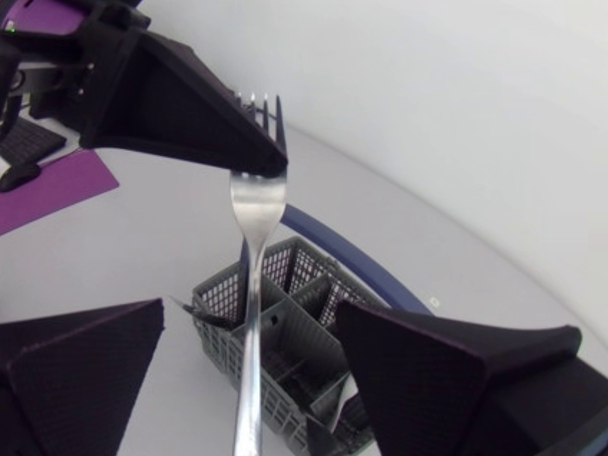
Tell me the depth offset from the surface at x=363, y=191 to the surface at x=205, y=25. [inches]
13.0 inches.

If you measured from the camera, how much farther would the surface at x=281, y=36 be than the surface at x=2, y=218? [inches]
16.1 inches.

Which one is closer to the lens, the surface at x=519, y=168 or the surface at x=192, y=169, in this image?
The surface at x=519, y=168.

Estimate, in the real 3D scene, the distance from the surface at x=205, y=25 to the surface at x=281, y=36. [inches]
17.3 inches.

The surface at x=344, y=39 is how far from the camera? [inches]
28.8 inches.

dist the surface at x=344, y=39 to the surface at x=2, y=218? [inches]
35.6 inches.

